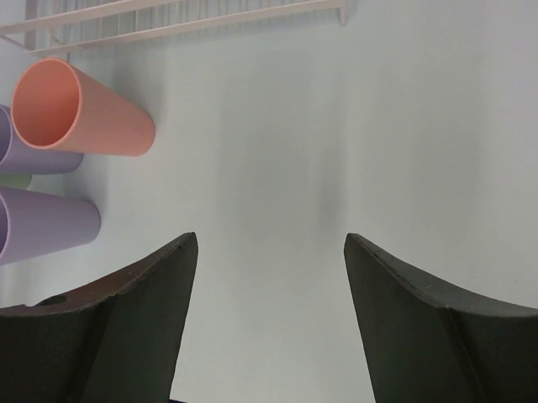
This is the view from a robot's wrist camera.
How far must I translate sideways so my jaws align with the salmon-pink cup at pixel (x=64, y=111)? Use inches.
left 8.9 inches

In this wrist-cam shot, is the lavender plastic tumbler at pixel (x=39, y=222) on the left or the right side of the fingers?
left

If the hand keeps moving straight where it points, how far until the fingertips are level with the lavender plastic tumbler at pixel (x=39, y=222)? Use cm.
11.7 centimetres

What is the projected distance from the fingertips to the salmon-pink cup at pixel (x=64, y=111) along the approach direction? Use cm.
22.0 centimetres

